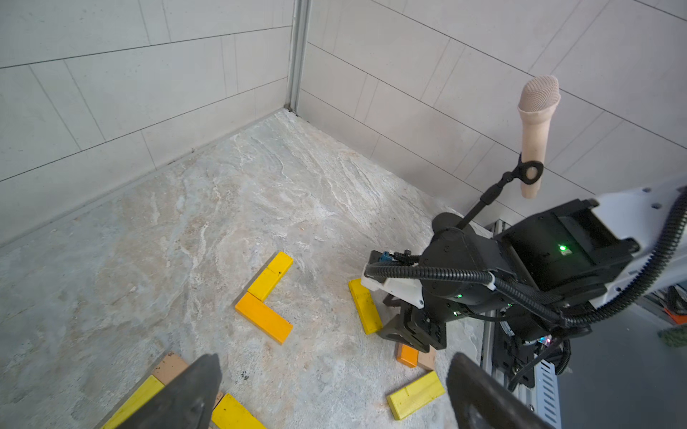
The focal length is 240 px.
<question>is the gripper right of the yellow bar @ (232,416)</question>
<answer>yes</answer>
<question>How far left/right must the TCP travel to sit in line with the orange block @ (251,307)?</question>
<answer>left: 12.3 centimetres</answer>
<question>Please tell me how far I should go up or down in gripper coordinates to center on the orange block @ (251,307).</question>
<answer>down: 18.0 centimetres</answer>
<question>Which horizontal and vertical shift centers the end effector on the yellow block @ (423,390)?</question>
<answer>right: 13.4 centimetres, down: 28.1 centimetres</answer>
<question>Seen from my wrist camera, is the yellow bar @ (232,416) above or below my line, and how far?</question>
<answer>down: 23.2 centimetres</answer>
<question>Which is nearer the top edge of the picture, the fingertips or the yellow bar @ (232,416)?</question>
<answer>the fingertips</answer>
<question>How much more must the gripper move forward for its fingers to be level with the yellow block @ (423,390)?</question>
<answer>15.2 centimetres</answer>
